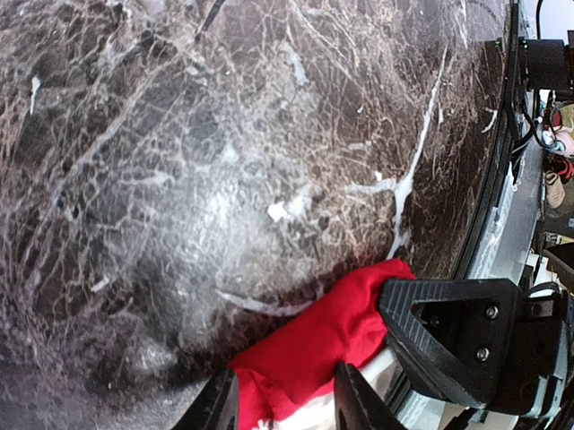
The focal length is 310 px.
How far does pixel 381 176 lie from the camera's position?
130 mm

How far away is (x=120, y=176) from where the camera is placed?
0.069 meters

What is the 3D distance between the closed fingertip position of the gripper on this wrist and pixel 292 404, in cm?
1.2

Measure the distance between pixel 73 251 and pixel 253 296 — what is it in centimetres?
5.9

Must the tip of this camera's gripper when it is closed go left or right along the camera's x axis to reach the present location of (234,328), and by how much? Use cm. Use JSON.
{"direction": "left", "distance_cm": 1.8}

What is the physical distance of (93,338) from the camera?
7.0 cm

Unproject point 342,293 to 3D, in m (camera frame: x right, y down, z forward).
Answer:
(0.024, 0.030, 0.115)

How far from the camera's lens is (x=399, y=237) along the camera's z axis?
149 mm

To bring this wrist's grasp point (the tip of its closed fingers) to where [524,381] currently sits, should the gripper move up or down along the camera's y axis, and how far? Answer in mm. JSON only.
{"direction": "down", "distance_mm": 21}

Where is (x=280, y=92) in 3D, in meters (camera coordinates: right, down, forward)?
(0.000, -0.038, 0.091)

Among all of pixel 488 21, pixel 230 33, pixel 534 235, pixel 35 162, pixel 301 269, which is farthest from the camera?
pixel 534 235

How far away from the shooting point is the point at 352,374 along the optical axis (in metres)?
0.080

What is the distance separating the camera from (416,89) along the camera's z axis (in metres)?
0.136

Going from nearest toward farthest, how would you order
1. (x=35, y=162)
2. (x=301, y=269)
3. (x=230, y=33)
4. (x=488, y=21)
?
(x=35, y=162) → (x=230, y=33) → (x=301, y=269) → (x=488, y=21)

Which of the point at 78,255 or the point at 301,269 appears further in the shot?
the point at 301,269

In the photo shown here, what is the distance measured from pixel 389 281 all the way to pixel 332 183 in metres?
0.048

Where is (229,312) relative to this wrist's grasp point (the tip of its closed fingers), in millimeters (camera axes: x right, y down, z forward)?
(-19, -23, 4)

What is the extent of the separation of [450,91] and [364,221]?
0.111 metres

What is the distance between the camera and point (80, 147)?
0.200ft

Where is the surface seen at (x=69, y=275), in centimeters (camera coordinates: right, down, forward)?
(-5.3, 1.5, 6.5)

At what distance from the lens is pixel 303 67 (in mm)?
94

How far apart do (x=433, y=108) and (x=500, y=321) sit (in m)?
0.117

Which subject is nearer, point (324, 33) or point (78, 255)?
point (78, 255)

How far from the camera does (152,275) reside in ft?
0.258

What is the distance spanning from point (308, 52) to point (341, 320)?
96mm

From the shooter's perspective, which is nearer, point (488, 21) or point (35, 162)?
point (35, 162)

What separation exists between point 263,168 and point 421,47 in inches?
4.56
